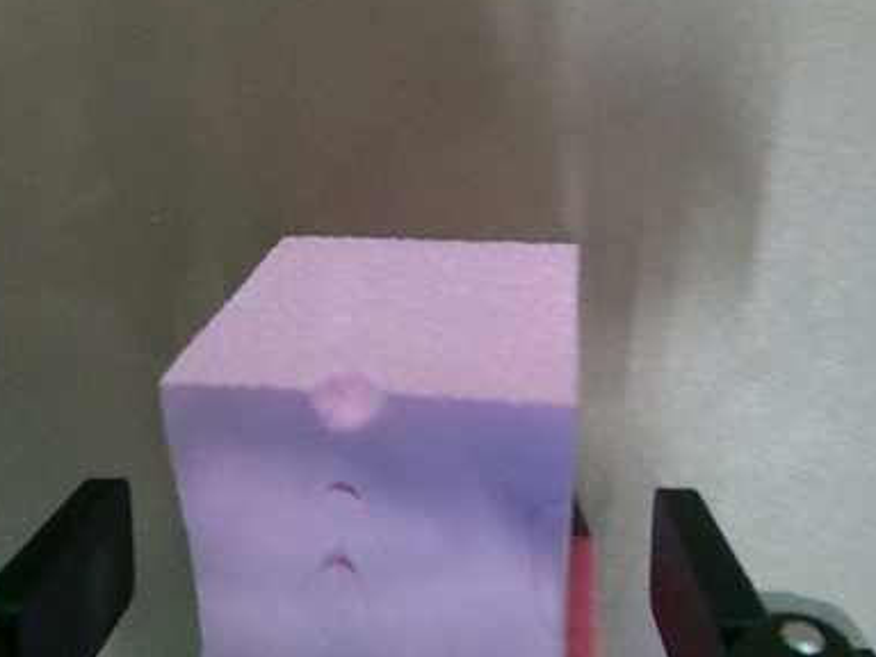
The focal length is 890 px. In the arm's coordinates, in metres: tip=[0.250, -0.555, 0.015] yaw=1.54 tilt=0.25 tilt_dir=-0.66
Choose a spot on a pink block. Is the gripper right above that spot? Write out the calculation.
Pink block: pixel (377, 557)
Spot straight below the gripper: (394, 533)
Error right in the picture ≈ 0.004 m
Error up in the picture ≈ 0.020 m (measured parallel to the ground, though from here the point appears below the landing spot)
Picture right, in the arm's axes = (cos(yaw), sin(yaw)) = (cos(1.54), sin(1.54)) = (0.031, 1.000)
Picture up, in the arm's axes = (-sin(yaw), cos(yaw)) = (-1.000, 0.031)
Move = error right × picture right + error up × picture up = 0.004 × (0.031, 1.000) + 0.020 × (-1.000, 0.031) = (-0.020, 0.005) m
Goal = tip + move = (0.250, -0.555) + (-0.020, 0.005) = (0.230, -0.550) m
Length of the move = √((-0.020)² + 0.005²) = 0.021 m
Lined up (within 0.02 m)? 0.021 ≥ 0.02, so no
